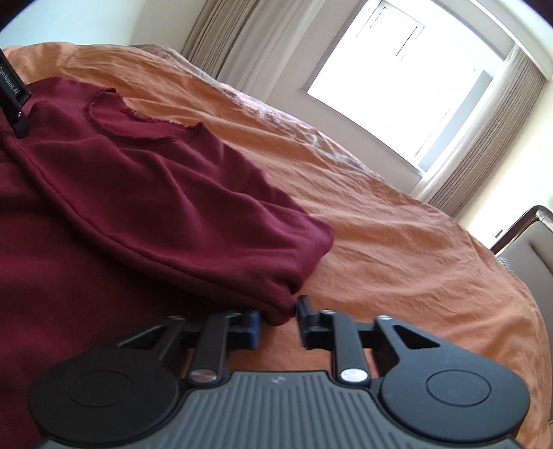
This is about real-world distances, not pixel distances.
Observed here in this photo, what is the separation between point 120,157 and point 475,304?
0.431 meters

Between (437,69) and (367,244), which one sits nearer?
(367,244)

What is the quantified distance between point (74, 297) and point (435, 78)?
2809mm

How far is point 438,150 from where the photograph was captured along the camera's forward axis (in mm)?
2088

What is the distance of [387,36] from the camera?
1.787m

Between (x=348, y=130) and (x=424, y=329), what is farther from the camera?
(x=348, y=130)

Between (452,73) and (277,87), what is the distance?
1792mm

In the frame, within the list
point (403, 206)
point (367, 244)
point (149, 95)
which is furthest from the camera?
point (403, 206)

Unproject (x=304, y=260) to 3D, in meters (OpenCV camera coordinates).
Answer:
(0.017, 0.022, 0.155)

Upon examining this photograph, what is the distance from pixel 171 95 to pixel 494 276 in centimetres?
69.7

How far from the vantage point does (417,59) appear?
181.2 cm

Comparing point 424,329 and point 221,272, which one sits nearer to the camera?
point 221,272

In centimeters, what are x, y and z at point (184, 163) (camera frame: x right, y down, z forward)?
(-9.3, -6.2, 24.3)

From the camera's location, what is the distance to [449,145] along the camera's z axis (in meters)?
1.901

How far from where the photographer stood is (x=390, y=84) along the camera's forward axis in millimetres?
1994

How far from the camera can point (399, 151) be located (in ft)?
7.339

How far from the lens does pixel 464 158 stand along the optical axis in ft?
5.890

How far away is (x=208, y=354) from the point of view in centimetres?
6.5

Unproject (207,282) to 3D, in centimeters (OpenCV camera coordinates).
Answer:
(-3.3, 2.8, 11.8)

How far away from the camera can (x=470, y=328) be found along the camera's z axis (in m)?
0.223

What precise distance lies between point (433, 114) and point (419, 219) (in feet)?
7.478

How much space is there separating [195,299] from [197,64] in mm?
2772

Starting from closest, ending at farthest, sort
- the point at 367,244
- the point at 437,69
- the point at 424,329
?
the point at 424,329 < the point at 367,244 < the point at 437,69
